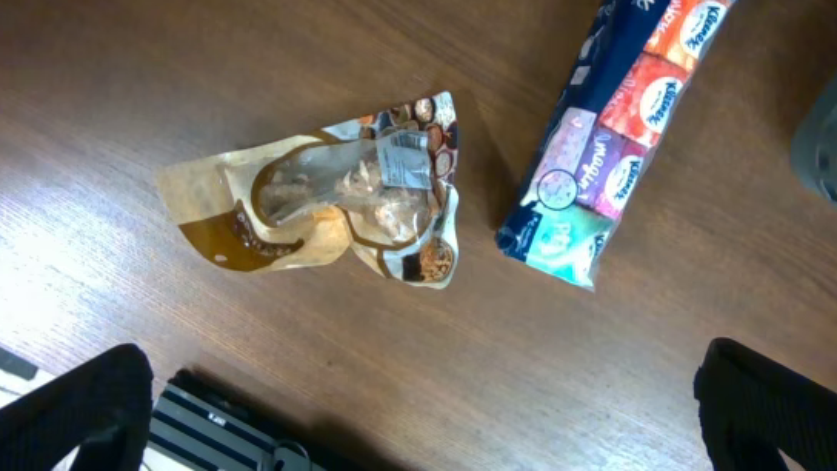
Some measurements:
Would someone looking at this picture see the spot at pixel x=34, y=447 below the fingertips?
Yep

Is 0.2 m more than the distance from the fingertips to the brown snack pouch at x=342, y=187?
Nope

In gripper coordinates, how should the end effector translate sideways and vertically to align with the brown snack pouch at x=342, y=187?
Left by 0.075 m, then down by 0.079 m

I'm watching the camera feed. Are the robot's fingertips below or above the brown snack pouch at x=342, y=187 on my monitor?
Below

